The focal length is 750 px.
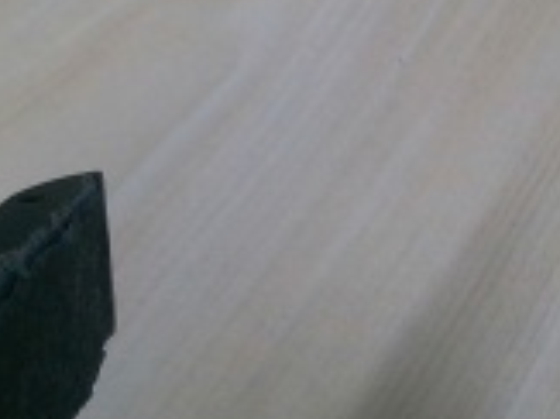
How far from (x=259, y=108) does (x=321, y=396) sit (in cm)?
6.4

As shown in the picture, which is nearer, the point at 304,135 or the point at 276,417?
the point at 276,417

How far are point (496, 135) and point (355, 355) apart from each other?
60 mm

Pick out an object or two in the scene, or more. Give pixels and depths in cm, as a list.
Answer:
- wooden table (293, 15): 17.6 cm

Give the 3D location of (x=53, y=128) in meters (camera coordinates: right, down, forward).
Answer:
(-0.048, -0.017, 0.161)

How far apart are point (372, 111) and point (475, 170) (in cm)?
2.6

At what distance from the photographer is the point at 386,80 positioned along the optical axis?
16.9 cm

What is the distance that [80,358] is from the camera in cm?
8.7

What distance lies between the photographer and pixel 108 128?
16.2 centimetres

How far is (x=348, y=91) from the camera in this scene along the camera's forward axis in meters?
0.167

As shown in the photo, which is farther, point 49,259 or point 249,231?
point 249,231

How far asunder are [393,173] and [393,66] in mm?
28

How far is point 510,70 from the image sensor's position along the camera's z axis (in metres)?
0.171

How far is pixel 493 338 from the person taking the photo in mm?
143

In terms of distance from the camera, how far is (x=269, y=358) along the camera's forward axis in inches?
5.53

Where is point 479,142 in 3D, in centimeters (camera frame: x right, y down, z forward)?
(4.4, -1.5, 16.2)

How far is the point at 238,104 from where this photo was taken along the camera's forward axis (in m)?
0.165

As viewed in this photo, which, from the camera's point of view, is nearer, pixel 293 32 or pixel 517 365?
pixel 517 365
